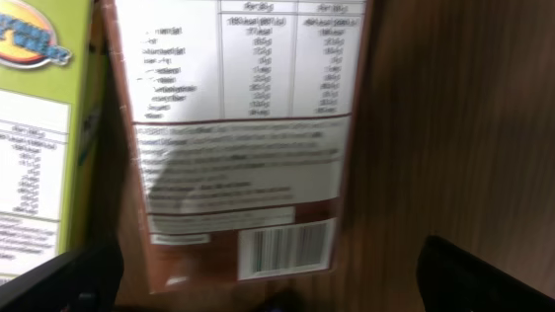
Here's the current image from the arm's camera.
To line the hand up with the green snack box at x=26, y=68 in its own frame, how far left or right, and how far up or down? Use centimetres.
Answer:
It's 6.6 cm left and 5.1 cm up.
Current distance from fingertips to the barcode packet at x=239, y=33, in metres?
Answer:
It's 0.063 m.
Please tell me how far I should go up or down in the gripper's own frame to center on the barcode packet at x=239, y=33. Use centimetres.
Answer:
You'd move 5.9 cm up.
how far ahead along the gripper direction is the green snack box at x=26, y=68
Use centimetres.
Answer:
The green snack box at x=26, y=68 is 1.7 cm ahead.
